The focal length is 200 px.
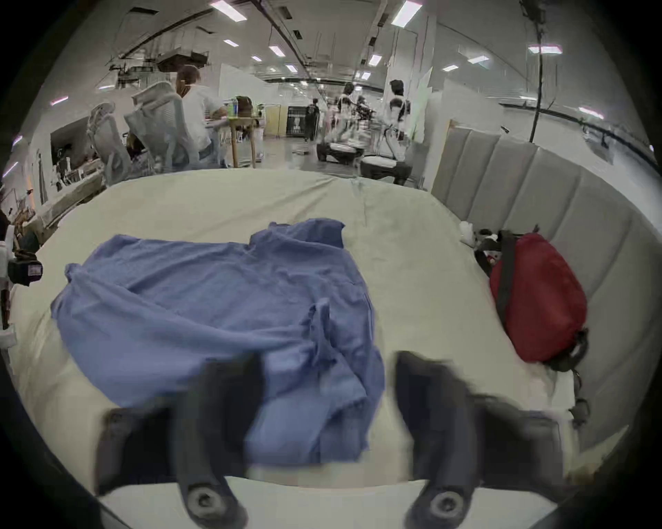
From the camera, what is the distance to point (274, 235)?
0.316 m

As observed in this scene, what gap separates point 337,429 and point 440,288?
283 mm

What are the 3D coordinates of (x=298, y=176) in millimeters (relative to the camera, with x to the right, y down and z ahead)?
(-128, -346, 714)

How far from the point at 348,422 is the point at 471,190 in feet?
2.366

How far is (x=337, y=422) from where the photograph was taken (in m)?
0.147

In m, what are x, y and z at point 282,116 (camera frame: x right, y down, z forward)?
(-1.747, -5.291, 5.589)

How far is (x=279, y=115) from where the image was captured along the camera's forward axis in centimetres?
555.5

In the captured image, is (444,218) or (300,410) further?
(444,218)

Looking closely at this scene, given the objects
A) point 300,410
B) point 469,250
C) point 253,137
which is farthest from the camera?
point 253,137

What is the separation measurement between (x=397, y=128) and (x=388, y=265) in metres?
2.676

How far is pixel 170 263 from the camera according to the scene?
0.260 meters

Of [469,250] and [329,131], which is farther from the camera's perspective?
[329,131]

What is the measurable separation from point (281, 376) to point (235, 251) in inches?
8.68

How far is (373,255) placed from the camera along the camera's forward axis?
0.364 metres

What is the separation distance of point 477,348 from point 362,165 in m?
2.764

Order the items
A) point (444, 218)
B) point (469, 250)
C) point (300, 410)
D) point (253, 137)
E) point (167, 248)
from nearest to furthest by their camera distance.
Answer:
1. point (300, 410)
2. point (167, 248)
3. point (469, 250)
4. point (444, 218)
5. point (253, 137)

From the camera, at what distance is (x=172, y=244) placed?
11.98 inches

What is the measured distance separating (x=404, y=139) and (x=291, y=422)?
3087mm

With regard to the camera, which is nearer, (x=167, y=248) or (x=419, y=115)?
(x=167, y=248)

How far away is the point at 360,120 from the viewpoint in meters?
2.742

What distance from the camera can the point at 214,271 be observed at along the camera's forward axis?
10.62 inches

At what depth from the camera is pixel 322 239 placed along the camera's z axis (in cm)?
35.3

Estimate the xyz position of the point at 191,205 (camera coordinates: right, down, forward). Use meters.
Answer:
(-0.396, -0.167, 0.450)
